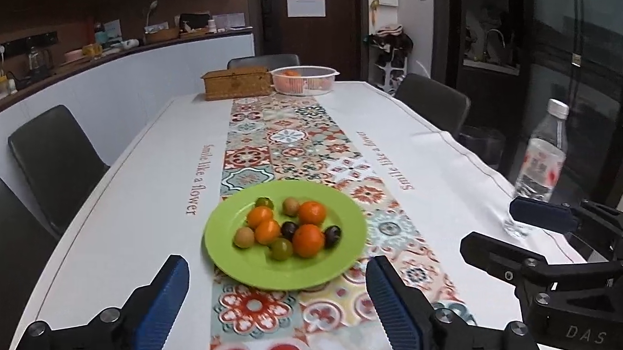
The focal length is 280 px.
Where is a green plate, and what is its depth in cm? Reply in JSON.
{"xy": [253, 267], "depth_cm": 32.8}
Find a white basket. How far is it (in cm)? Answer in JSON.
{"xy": [315, 81], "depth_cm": 98.4}
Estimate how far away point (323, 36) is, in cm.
220.7
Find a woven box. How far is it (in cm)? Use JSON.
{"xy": [235, 83], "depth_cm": 100.9}
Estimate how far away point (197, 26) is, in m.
1.810
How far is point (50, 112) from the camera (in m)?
0.813
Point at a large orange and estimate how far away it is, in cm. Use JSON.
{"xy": [307, 238], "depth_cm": 33.1}
